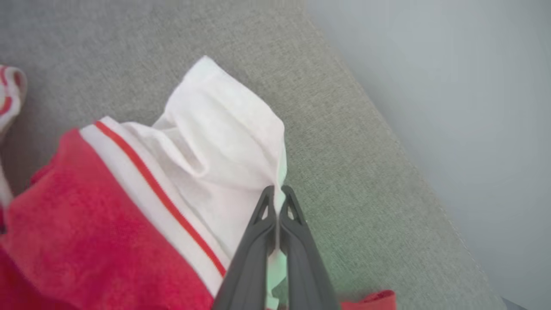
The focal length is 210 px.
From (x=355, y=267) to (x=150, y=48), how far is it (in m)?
0.222

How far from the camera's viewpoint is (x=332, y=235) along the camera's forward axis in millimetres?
156

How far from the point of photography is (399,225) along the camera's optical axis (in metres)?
0.167

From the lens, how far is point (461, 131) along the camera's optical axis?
0.219m

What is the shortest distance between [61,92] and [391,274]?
27.3cm

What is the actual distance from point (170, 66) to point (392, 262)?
8.83 inches

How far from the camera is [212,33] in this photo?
166mm

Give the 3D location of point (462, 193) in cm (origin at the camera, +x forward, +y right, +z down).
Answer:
(26.9, 24.7, 5.1)

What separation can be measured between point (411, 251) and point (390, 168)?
0.222 feet

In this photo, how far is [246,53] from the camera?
16.8cm

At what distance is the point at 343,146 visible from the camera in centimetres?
17.0

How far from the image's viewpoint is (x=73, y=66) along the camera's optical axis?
144mm

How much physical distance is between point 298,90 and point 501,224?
31.2 centimetres

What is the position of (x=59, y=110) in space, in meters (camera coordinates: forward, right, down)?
(0.139, -0.146, -0.031)

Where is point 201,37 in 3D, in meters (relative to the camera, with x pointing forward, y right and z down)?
(0.164, -0.056, -0.092)

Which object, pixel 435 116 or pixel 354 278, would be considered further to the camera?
pixel 435 116

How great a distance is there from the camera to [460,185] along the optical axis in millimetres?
264

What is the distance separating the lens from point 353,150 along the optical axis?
170mm

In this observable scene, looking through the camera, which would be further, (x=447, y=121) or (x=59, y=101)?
(x=447, y=121)

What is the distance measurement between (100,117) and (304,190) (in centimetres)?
15.1
